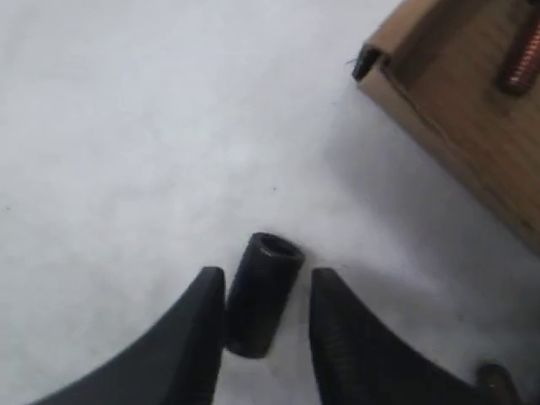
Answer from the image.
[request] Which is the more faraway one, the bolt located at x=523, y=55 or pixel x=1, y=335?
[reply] pixel x=1, y=335
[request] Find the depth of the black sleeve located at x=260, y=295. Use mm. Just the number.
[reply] 118
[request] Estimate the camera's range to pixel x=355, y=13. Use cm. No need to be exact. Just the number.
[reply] 13
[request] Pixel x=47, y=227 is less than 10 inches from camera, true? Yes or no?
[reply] yes
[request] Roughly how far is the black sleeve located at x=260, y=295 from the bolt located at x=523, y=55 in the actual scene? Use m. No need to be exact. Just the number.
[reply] 0.10
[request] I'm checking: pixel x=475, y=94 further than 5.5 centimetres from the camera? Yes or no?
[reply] yes
